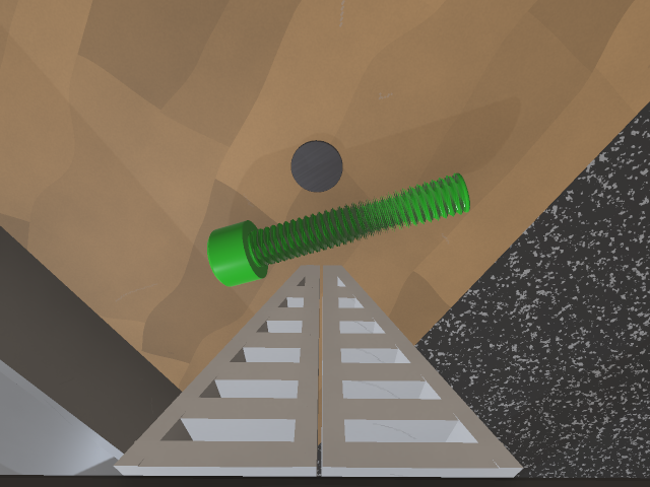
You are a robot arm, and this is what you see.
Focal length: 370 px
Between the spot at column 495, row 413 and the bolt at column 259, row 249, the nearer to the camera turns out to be the bolt at column 259, row 249.
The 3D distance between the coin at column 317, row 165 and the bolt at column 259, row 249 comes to 4.0 cm.
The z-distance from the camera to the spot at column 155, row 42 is 13.2 cm.
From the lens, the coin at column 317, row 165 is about 14.8 cm away.
